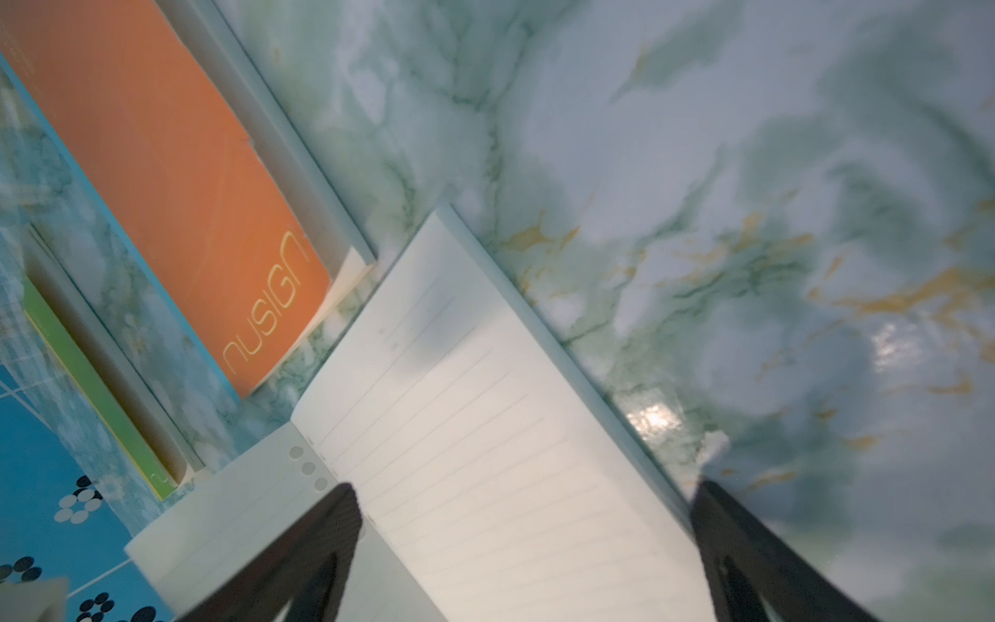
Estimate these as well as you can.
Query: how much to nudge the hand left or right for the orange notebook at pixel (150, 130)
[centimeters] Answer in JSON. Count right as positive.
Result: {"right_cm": -14.6}
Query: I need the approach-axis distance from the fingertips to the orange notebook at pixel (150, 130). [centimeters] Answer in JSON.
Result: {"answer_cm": 9.0}
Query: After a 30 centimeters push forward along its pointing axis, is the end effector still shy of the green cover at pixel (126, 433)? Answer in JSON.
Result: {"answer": false}
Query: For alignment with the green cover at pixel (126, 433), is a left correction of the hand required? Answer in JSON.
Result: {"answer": true}
